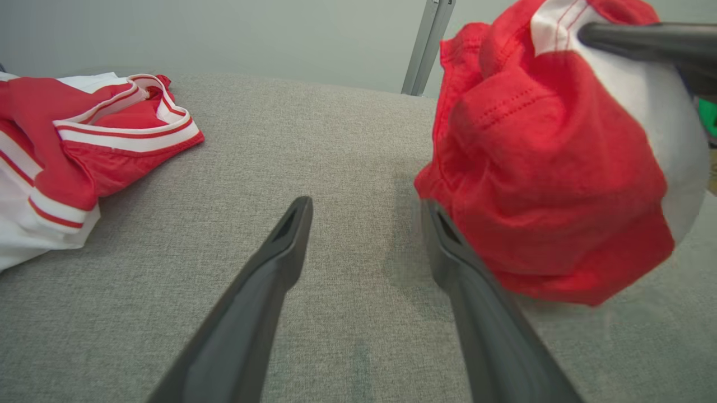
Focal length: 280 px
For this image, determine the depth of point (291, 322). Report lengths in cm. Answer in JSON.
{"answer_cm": 16}

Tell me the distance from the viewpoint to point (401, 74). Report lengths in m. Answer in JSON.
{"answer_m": 0.68}

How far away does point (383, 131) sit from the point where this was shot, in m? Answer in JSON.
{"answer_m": 0.31}

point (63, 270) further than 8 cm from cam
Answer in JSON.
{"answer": true}

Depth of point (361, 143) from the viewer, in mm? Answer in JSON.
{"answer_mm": 280}

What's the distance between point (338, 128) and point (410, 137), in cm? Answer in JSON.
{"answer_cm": 8}

